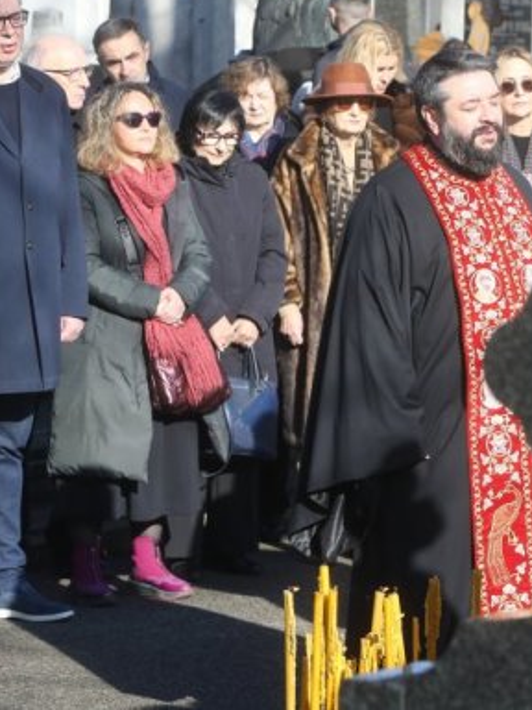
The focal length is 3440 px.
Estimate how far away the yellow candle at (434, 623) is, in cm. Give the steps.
Edge pixels: (435, 577), (431, 659)
Actual span ≈ 18.6 cm
Span in the image = sqrt((435 - 431)^2 + (659 - 577)^2) = 82 px
Distance from the camera = focal length * actual span / span in the image = 3440 * 18.6 / 82 = 780.3 cm
